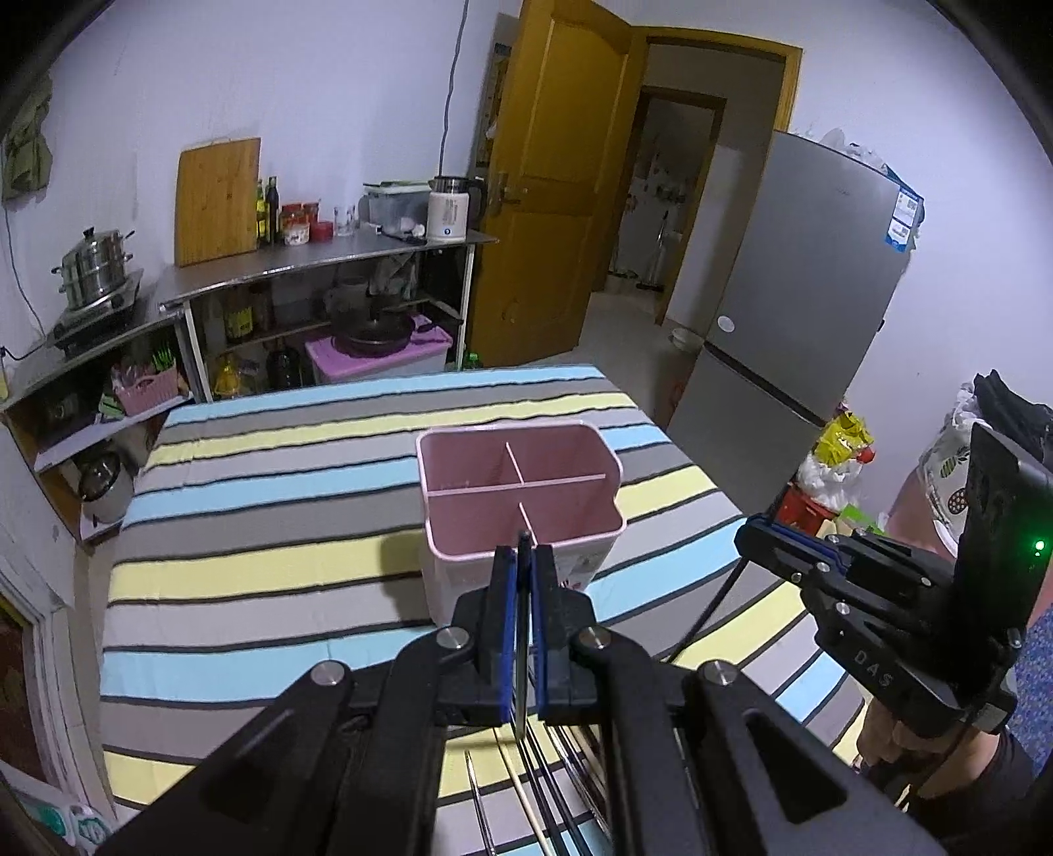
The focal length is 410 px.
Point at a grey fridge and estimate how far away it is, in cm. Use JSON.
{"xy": [821, 263], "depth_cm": 79.1}
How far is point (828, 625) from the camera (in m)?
0.112
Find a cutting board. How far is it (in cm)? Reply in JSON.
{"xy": [221, 188], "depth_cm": 85.6}
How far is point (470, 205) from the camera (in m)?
1.229
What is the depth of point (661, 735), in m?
0.049
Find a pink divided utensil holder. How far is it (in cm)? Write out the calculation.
Location: (561, 509)
Opposite edges: (425, 527), (622, 515)
Size in the image = sqrt((622 - 425)^2 + (527 - 515)^2) = 197 px
Actual size ≈ 15.1 cm
Distance from the camera = focal length * actual size / size in the image = 410 * 15.1 / 197 = 31.4 cm
